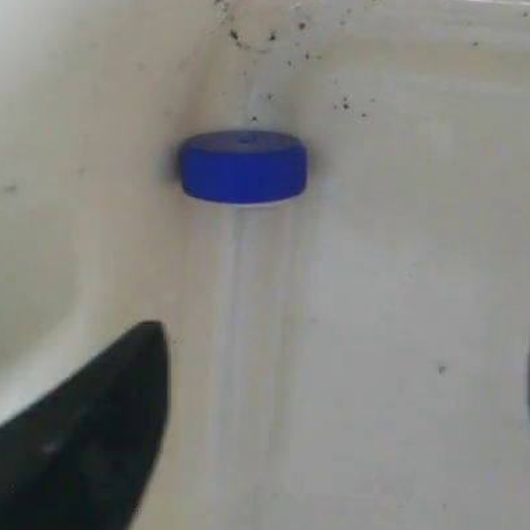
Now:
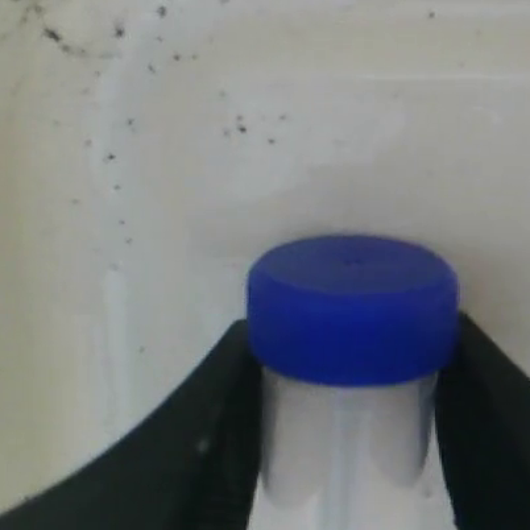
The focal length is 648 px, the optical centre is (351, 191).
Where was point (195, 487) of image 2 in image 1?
on the gripper
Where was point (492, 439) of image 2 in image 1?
on the gripper
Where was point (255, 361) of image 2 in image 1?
on the gripper
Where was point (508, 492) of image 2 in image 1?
on the gripper
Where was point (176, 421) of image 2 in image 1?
on the gripper
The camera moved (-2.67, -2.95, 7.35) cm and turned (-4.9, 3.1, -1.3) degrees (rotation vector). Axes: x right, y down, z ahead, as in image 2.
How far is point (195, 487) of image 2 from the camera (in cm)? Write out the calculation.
In image 1: it moves with the camera, so can't triangulate
Depth ≈ 6.8 cm
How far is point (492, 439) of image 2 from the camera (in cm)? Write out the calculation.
In image 1: it moves with the camera, so can't triangulate
Depth ≈ 7.8 cm
